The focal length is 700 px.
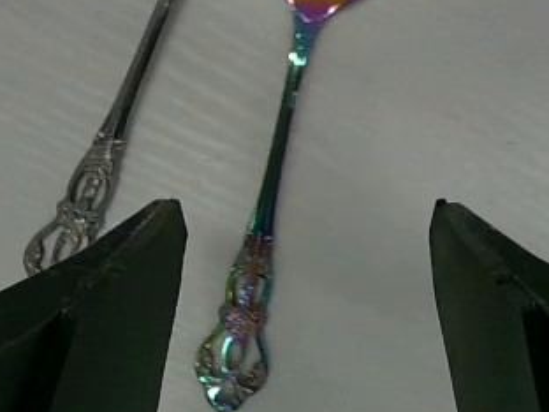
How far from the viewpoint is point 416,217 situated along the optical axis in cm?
18.8

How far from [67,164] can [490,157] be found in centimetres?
11.5

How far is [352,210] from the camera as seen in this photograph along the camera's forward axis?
0.189 m

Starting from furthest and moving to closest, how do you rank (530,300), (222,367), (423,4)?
(222,367)
(423,4)
(530,300)

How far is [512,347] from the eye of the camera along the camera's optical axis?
89mm

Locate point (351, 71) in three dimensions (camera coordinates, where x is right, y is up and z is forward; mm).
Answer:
(20, 36, 182)

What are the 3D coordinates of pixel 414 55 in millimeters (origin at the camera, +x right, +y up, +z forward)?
(37, 40, 180)

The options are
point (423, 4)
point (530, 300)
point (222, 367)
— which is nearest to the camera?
point (530, 300)

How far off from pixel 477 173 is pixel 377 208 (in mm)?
28

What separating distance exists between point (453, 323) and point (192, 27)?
0.104 m

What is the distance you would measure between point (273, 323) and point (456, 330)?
80mm

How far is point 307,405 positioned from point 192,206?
64 millimetres

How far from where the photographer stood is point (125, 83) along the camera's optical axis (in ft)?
0.610

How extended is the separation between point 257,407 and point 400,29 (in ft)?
0.365

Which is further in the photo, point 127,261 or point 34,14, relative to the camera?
point 34,14

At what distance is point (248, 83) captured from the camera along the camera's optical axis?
0.185m

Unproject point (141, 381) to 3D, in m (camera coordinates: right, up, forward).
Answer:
(-0.022, -0.028, 0.119)

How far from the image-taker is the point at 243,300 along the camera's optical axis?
195 mm

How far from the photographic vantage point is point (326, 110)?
184 mm

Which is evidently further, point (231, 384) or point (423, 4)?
point (231, 384)

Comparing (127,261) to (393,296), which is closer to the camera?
(127,261)

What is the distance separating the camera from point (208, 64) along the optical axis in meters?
0.185

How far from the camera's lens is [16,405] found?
71mm
